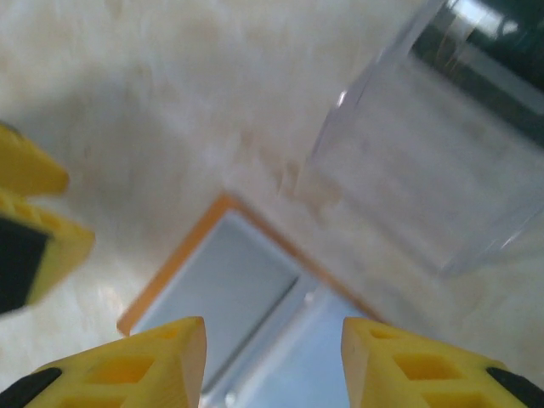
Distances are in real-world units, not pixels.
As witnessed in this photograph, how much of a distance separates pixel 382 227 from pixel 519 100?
91mm

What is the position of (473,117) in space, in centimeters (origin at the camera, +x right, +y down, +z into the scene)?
(12.4, -5.5, 20.4)

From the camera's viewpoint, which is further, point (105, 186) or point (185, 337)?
point (105, 186)

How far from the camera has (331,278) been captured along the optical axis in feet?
0.646

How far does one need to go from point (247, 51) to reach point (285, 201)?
10.9cm

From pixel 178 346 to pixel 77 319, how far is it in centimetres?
17.6

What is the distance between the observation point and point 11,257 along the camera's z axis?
123 mm

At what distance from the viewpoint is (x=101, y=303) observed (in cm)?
21.0

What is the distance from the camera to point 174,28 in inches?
9.46

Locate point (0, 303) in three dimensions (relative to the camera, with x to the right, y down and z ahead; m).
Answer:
(-0.106, 0.038, 0.129)

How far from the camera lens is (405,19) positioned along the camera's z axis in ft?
0.724

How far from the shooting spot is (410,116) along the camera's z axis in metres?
0.208

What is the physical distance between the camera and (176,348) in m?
0.071

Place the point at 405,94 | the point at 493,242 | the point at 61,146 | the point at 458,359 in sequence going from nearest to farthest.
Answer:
1. the point at 458,359
2. the point at 493,242
3. the point at 405,94
4. the point at 61,146

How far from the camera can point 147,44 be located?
0.789ft

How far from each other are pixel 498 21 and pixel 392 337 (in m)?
0.160

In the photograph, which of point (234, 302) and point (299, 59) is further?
point (299, 59)

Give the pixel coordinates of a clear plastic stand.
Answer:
(425, 161)
